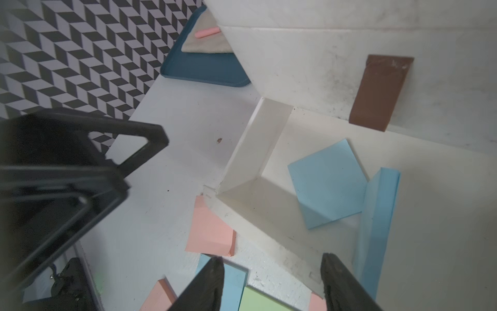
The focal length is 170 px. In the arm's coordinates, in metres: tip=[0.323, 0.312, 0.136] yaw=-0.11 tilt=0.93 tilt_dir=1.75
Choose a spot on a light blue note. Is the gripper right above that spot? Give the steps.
Light blue note: at (328, 178)
Where the gripper would land: (285, 256)
Gap right in the picture ≈ 0.041 m
Gap up in the picture ≈ 0.076 m
Picture right, in the arm's axes = (cos(yaw), sin(yaw)) = (cos(-0.11), sin(-0.11)) = (0.994, -0.110)
Picture up, in the arm's axes = (-sin(yaw), cos(yaw)) = (0.110, 0.994)
Move = gap right × picture right + gap up × picture up = 0.041 × (0.994, -0.110) + 0.076 × (0.110, 0.994) = (0.049, 0.071) m
Target = tip + move = (0.323, 0.312) + (0.049, 0.071) = (0.372, 0.383) m
Distance to move = √(0.049² + 0.071²) = 0.086 m
Lined up (within 0.02 m)? 0.086 ≥ 0.02, so no
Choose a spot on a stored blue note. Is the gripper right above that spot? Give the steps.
Stored blue note: at (390, 178)
Where the gripper would land: (285, 256)
Gap right in the picture ≈ 0.075 m
Gap up in the picture ≈ 0.046 m
Picture right, in the arm's axes = (cos(yaw), sin(yaw)) = (cos(-0.11), sin(-0.11)) = (0.994, -0.110)
Picture up, in the arm's axes = (-sin(yaw), cos(yaw)) = (0.110, 0.994)
Move = gap right × picture right + gap up × picture up = 0.075 × (0.994, -0.110) + 0.046 × (0.110, 0.994) = (0.080, 0.037) m
Target = tip + move = (0.323, 0.312) + (0.080, 0.037) = (0.403, 0.349) m
Distance to move = √(0.080² + 0.037²) = 0.088 m
Lined up (within 0.02 m)? 0.088 ≥ 0.02, so no
